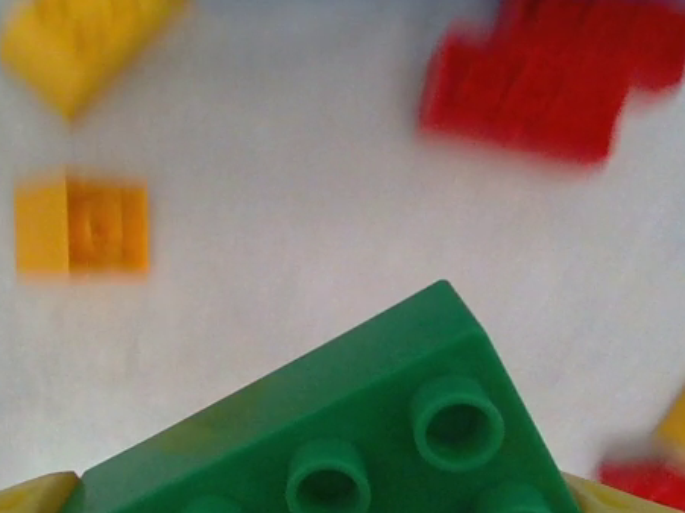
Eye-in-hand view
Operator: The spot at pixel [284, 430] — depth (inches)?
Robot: 2.8 in, roughly.
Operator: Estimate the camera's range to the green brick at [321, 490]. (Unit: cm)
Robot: Depth: 7.3 cm.
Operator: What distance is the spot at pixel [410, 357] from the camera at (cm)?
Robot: Roughly 7.2 cm.
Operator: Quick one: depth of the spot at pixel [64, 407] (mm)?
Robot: Somewhere near 197 mm.
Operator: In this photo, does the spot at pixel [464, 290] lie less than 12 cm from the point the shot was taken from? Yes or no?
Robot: no
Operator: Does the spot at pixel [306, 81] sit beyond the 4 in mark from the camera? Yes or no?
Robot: yes
